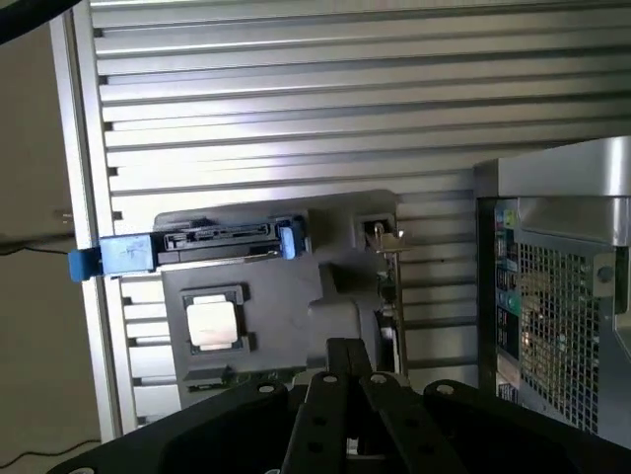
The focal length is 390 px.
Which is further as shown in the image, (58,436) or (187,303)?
(58,436)

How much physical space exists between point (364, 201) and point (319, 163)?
2.08 inches

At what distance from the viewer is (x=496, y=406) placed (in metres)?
0.093

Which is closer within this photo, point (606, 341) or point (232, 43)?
point (606, 341)

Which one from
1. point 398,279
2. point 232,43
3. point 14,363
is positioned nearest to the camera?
point 398,279

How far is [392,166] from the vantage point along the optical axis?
35.2cm

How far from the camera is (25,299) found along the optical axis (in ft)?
4.113

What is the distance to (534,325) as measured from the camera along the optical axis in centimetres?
28.7

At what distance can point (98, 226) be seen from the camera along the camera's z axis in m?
0.356

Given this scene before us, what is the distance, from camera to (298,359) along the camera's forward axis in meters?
0.359

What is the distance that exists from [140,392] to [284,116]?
29.3 cm

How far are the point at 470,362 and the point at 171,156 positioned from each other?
34.0 cm

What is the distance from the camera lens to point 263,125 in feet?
1.135

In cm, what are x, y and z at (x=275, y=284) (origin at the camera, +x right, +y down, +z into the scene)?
(-3.6, 3.9, 35.2)

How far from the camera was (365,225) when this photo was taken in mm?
311

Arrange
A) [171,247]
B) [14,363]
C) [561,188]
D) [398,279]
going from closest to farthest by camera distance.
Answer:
1. [171,247]
2. [561,188]
3. [398,279]
4. [14,363]

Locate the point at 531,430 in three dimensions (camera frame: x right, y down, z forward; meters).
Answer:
(0.047, 0.041, 0.082)

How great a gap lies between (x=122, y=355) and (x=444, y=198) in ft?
1.101

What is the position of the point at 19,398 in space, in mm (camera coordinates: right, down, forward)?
(-996, 529, 1291)

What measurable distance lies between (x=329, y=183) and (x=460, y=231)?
0.129 meters

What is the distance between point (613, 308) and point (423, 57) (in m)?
0.249

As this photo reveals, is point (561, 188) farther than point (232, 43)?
No

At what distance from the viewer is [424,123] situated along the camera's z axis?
348mm
